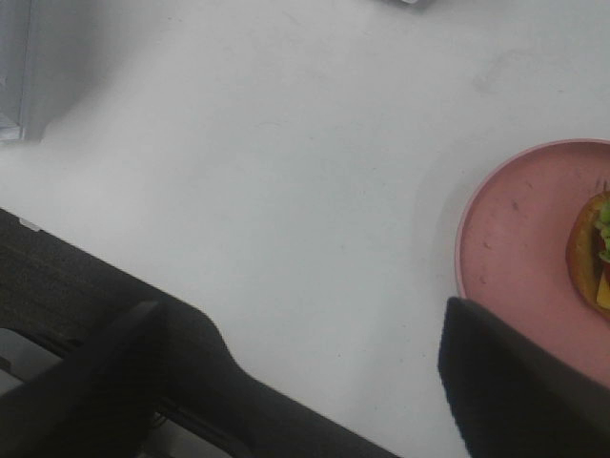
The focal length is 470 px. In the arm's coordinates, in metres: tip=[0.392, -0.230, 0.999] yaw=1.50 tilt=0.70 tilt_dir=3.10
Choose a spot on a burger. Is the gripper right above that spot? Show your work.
Burger: pixel (593, 252)
Spot straight below the gripper: (304, 361)
Gap right in the picture ≈ 0.203 m
Gap up in the picture ≈ 0.073 m
Picture right, in the arm's axes = (cos(yaw), sin(yaw)) = (cos(1.50), sin(1.50)) = (0.071, 0.997)
Picture up, in the arm's axes = (-sin(yaw), cos(yaw)) = (-0.997, 0.071)
Move = gap right × picture right + gap up × picture up = 0.203 × (0.071, 0.997) + 0.073 × (-0.997, 0.071) = (-0.058, 0.208) m
New position = tip + move = (0.392, -0.230) + (-0.058, 0.208) = (0.334, -0.022) m
Distance to move = √((-0.058)² + 0.208²) = 0.216 m
Lined up (within 0.02 m)? 0.216 ≥ 0.02, so no
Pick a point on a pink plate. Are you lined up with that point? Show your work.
Pink plate: pixel (519, 239)
Spot straight below the gripper: (304, 361)
Gap right in the picture ≈ 0.166 m
Gap up in the picture ≈ 0.089 m
Picture right, in the arm's axes = (cos(yaw), sin(yaw)) = (cos(1.50), sin(1.50)) = (0.071, 0.997)
Picture up, in the arm's axes = (-sin(yaw), cos(yaw)) = (-0.997, 0.071)
Move = gap right × picture right + gap up × picture up = 0.166 × (0.071, 0.997) + 0.089 × (-0.997, 0.071) = (-0.077, 0.172) m
New position = tip + move = (0.392, -0.230) + (-0.077, 0.172) = (0.315, -0.058) m
Distance to move = √((-0.077)² + 0.172²) = 0.188 m
Lined up (within 0.02 m)? 0.188 ≥ 0.02, so no
